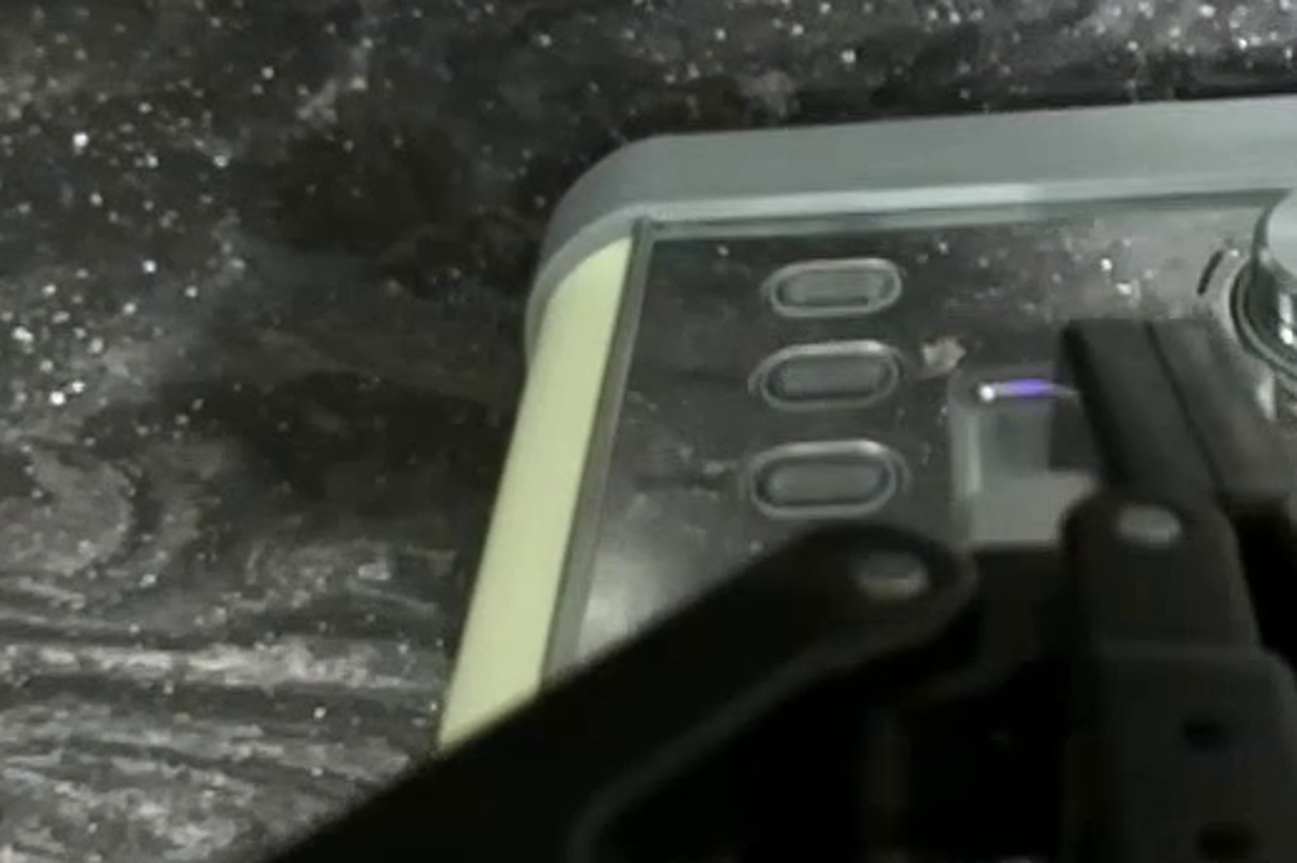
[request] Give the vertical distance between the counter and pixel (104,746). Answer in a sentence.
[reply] Its height is 0.0 inches.
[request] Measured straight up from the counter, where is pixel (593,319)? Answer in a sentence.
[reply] Its height is 1.9 inches.
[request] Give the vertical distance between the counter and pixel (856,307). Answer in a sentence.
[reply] It's 1.9 inches up.
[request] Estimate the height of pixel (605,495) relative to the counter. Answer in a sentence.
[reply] Its height is 3.1 inches.
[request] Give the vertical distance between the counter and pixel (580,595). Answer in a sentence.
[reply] Its height is 3.7 inches.
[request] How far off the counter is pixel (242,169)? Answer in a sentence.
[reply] It's 0.0 inches up.
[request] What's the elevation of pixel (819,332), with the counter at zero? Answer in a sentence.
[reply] Its height is 2.1 inches.
